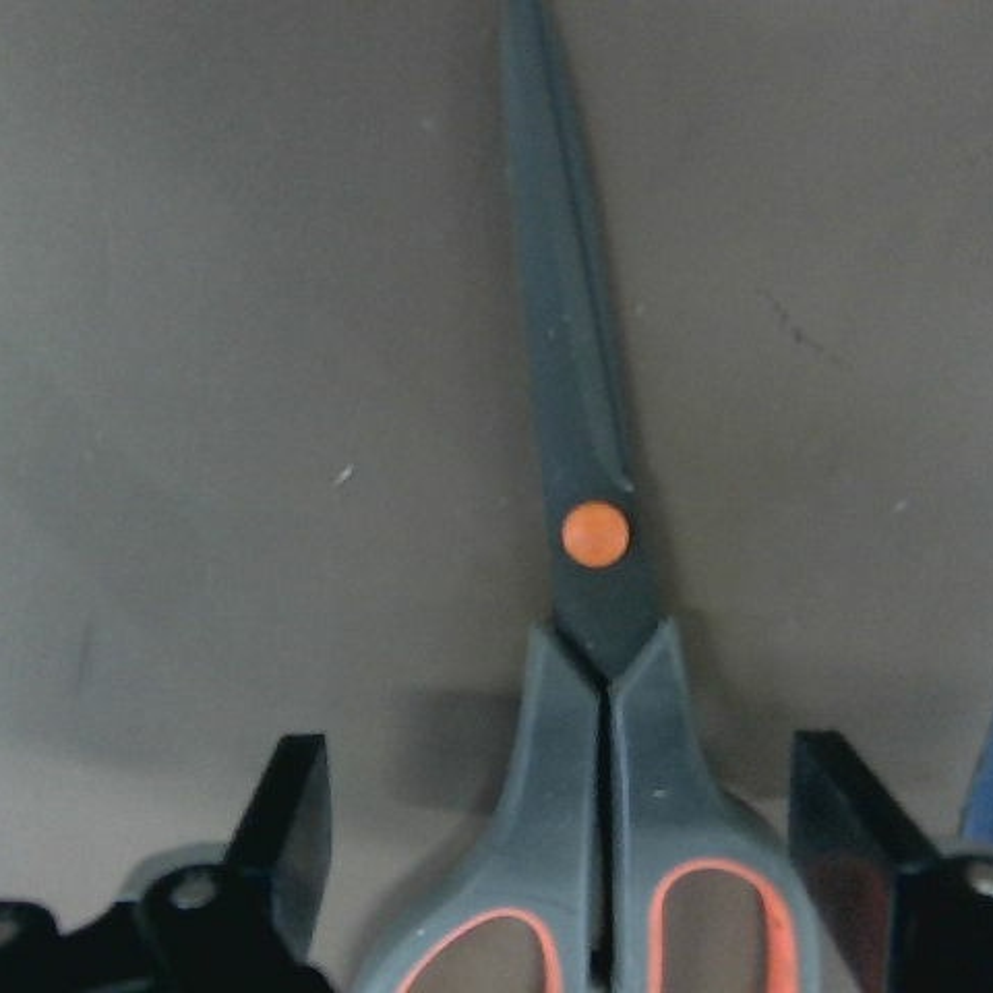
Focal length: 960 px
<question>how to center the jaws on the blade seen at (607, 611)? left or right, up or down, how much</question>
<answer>Shift it 0.008m to the right and 0.040m up.</answer>
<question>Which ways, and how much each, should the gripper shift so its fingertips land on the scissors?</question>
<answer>0.009m to the right, 0.006m up and 0.001m back.</answer>
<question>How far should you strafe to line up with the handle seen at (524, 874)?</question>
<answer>That's 0.005m to the left.</answer>
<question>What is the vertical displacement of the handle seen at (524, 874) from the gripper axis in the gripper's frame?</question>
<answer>I'd say 0.003m down.</answer>
